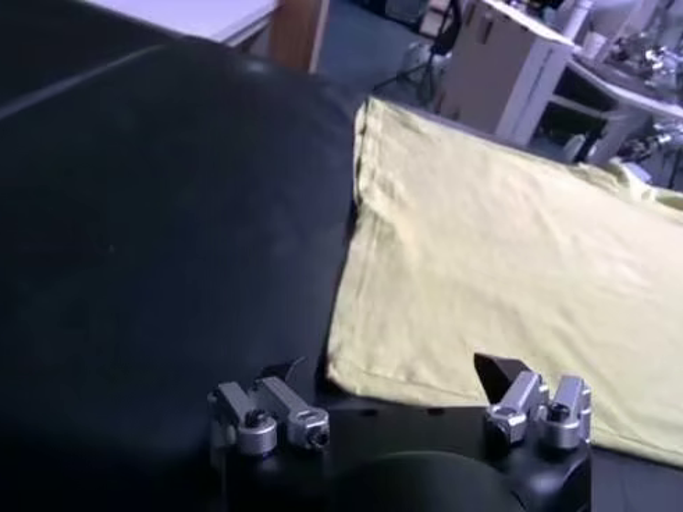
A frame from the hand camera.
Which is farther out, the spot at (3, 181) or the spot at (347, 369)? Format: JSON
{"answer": "spot at (3, 181)"}

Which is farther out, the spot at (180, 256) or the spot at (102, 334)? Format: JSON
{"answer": "spot at (180, 256)"}

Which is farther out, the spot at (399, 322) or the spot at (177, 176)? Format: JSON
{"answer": "spot at (177, 176)"}

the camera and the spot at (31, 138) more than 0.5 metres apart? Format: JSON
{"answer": false}

